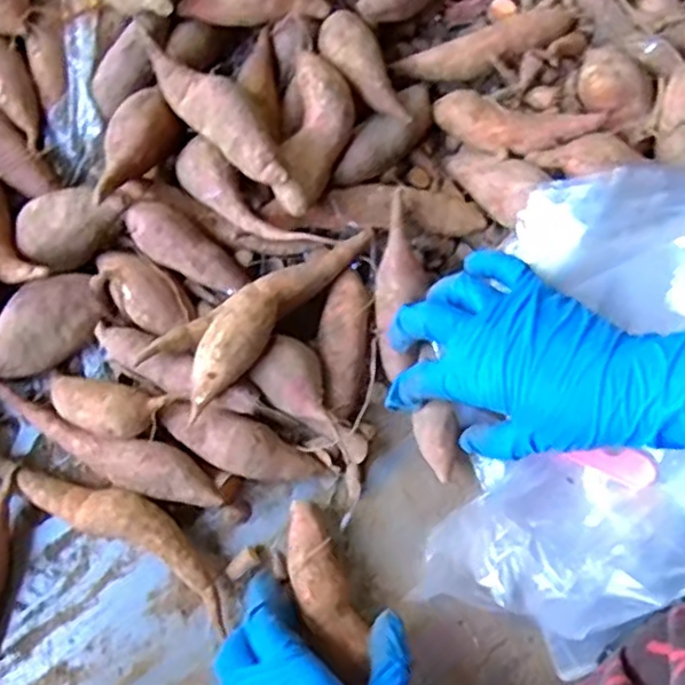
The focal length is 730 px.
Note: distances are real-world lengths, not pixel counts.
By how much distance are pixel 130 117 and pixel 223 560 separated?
276 millimetres

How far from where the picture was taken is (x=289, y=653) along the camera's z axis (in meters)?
0.367

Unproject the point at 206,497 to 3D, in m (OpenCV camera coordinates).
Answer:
(-0.078, 0.089, 0.418)

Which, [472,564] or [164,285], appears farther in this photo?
[164,285]

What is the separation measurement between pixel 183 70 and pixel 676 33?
1.050ft

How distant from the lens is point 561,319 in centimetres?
38.3

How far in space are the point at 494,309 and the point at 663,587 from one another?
0.588 feet

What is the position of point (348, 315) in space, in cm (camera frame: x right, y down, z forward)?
(0.4, -1.6, 44.2)

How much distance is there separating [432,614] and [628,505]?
0.438 ft

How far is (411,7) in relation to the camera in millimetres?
479

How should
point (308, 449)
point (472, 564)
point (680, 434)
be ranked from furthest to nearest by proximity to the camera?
point (308, 449)
point (472, 564)
point (680, 434)

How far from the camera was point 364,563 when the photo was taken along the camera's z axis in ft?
1.432

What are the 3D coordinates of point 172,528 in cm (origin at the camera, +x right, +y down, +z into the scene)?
(-9.7, 10.7, 41.8)

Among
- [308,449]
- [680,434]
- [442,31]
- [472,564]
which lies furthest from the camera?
[442,31]

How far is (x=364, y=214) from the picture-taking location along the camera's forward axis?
0.452 meters

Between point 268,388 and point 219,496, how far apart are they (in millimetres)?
68

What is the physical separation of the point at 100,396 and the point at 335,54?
10.07 inches

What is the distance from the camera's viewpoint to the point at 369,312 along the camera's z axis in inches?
17.73

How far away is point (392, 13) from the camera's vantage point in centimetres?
48.0

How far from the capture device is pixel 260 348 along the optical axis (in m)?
0.407

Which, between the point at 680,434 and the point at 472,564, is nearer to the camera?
the point at 680,434

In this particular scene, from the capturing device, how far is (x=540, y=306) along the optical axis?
1.275ft
